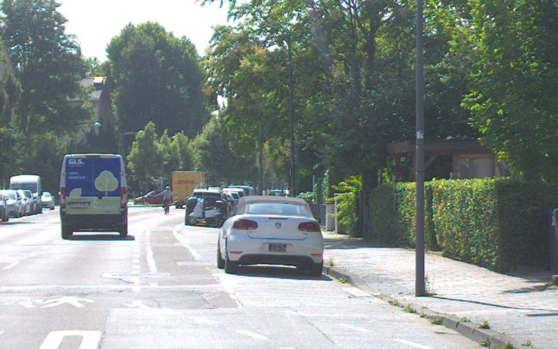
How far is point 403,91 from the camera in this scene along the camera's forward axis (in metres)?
49.4

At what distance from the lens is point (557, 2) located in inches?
1193

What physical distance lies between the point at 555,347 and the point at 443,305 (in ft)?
24.7

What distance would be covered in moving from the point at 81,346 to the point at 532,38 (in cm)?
1355

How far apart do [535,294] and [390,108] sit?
2239cm

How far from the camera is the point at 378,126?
4906 cm

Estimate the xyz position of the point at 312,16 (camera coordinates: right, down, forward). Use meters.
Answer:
(1.05, -4.85, 56.91)

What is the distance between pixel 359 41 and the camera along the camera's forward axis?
2086 inches

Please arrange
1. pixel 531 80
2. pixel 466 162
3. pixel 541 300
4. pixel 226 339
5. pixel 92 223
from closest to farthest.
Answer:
pixel 226 339
pixel 541 300
pixel 531 80
pixel 466 162
pixel 92 223

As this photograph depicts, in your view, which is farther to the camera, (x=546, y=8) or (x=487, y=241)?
(x=487, y=241)

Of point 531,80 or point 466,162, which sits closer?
point 531,80

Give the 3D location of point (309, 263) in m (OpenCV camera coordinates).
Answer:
(0.54, 1.56, 32.59)

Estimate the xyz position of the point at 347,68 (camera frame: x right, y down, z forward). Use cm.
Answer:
(201, -308, 5406)

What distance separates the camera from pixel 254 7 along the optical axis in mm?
54083

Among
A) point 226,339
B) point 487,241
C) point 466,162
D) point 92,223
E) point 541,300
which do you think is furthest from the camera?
point 92,223

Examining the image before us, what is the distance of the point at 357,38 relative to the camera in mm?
52529

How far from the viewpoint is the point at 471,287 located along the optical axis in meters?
28.8

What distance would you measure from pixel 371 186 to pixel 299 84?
350 cm

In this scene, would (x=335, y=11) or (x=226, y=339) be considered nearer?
(x=226, y=339)

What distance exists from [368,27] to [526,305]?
29.2 metres

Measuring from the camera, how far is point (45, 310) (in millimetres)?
24299

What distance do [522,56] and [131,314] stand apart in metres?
9.67

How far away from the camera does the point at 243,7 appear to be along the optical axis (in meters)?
54.8
